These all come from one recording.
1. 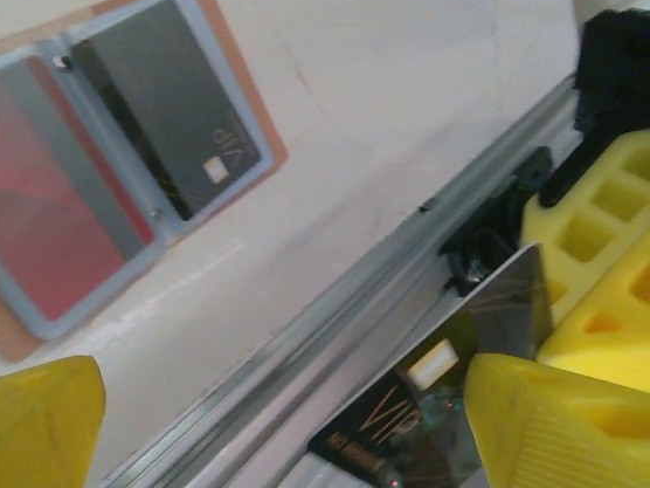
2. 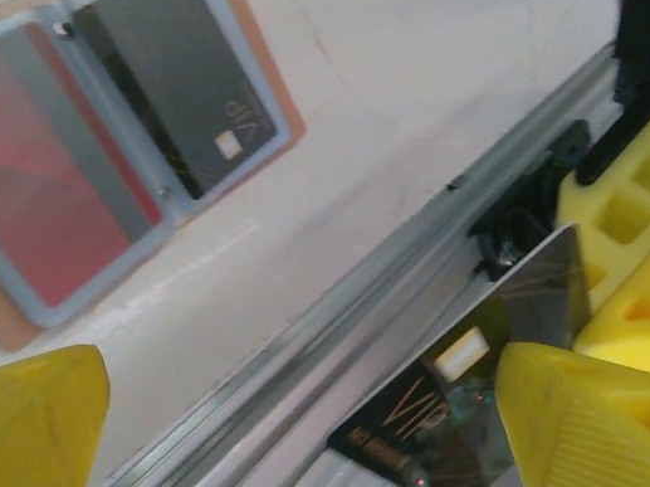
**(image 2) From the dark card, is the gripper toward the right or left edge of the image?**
right

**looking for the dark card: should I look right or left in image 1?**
left

